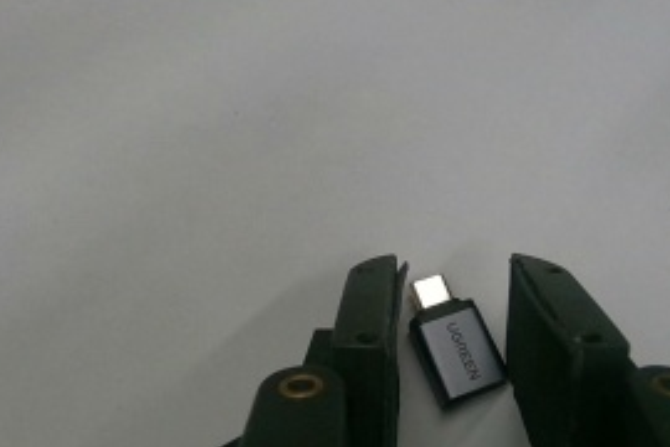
the small grey USB-C adapter depth estimate (inches) ... 4.3
the small grey USB-C adapter grasp width (inches) ... 0.6
the small grey USB-C adapter long side (inches) ... 1.1
